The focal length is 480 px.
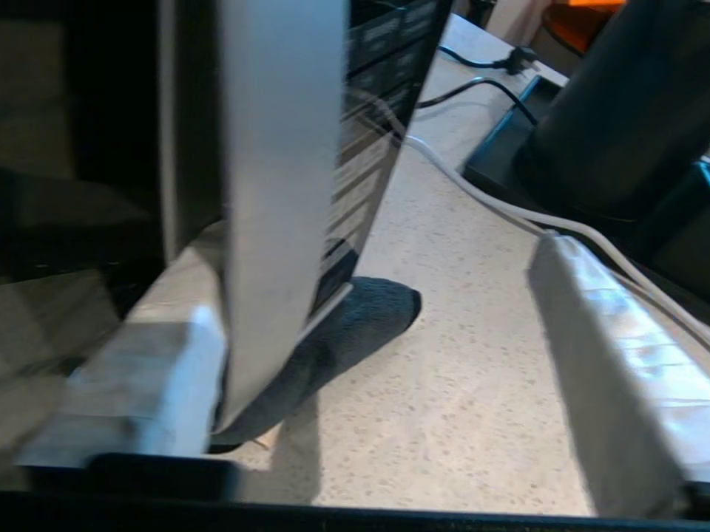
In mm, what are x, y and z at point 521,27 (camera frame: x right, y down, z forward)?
(481, -692, 1386)

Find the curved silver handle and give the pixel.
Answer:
(279, 185)

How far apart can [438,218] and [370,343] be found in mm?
147

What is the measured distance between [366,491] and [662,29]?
0.347 metres

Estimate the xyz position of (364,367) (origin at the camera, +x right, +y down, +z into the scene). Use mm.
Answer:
(5, 62, 291)

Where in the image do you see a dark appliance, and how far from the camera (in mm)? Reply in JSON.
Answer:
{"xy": [607, 110], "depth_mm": 367}

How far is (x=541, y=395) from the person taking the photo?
0.306 meters

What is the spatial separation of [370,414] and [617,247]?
265mm

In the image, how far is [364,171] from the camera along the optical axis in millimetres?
185

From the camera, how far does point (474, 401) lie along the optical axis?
11.55 inches

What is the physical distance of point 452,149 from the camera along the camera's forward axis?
44.4 cm

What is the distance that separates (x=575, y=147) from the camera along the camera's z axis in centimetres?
39.5

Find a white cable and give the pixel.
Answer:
(497, 207)

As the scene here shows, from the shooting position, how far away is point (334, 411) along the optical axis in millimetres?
271

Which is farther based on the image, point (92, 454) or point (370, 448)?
point (370, 448)

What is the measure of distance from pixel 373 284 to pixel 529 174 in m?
0.212

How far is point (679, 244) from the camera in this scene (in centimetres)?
37.3

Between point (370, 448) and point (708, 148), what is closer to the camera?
point (370, 448)

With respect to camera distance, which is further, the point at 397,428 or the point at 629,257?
the point at 629,257

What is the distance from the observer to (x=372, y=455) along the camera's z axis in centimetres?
26.1
